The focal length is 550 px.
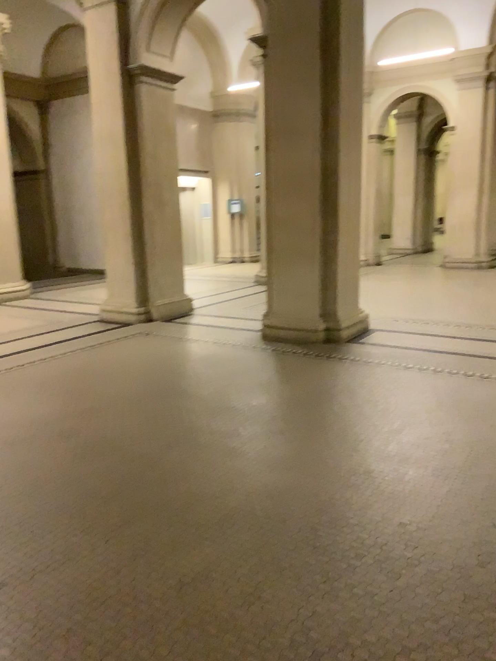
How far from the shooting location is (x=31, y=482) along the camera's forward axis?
2918 mm

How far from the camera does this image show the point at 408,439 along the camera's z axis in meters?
3.37

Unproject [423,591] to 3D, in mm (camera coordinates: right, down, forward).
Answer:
(647, 981, 2012)

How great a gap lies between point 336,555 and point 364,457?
0.97 m

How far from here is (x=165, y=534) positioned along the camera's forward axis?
94.9 inches

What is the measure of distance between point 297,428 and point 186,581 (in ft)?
5.28

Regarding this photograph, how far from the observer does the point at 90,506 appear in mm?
2662

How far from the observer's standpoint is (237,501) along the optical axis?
268 centimetres

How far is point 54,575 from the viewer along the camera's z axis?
216 cm

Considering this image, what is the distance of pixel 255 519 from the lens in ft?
8.27

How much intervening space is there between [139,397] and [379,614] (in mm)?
2677

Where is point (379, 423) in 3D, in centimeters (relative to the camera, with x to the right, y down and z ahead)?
(88, 66, 363)

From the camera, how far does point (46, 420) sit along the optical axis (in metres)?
3.80

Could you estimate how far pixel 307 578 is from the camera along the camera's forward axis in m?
2.10

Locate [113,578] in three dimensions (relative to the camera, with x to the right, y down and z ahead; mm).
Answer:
(-516, 988, 2129)

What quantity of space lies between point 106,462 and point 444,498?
5.98ft

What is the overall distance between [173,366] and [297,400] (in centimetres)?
136

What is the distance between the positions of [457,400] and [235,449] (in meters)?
1.77
